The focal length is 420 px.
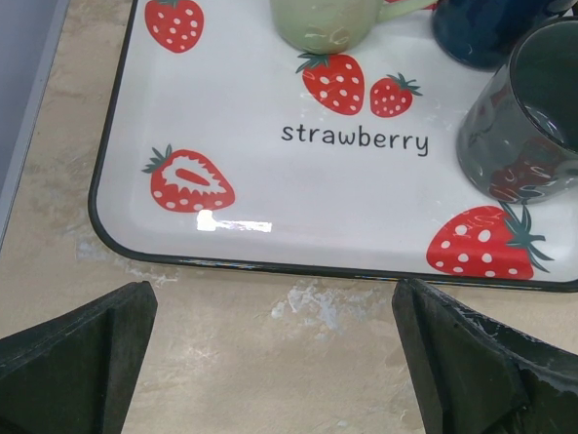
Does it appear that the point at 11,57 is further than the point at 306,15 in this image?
Yes

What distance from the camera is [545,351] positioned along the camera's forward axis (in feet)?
0.265

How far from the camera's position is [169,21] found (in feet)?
1.088

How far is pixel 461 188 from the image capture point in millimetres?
296

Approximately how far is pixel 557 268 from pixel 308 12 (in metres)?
0.240

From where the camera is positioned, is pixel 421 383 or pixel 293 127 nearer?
pixel 421 383

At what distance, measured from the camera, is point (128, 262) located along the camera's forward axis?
0.923 feet

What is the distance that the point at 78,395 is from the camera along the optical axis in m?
0.099

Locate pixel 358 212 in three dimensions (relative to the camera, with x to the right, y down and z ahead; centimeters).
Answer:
(4.8, -0.3, 29.0)

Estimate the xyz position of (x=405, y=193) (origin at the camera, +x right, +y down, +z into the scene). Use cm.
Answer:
(8.3, -1.6, 29.5)

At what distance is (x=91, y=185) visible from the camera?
0.278m

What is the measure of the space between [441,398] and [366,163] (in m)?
0.212

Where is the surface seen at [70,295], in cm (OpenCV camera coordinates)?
(-14.3, 5.2, 27.5)

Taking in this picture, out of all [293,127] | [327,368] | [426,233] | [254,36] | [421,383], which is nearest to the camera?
[421,383]

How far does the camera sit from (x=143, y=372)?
0.859 feet

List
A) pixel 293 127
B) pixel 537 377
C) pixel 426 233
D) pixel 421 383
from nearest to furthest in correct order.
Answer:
pixel 537 377 → pixel 421 383 → pixel 426 233 → pixel 293 127

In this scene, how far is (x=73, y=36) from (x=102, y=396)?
31.6cm

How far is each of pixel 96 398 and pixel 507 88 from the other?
0.767ft

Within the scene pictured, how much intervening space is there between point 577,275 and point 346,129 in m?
0.184

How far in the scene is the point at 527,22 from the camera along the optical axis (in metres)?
0.276

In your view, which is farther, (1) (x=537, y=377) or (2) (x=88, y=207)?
(2) (x=88, y=207)

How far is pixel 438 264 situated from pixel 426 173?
0.067 m

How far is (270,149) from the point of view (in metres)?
0.303
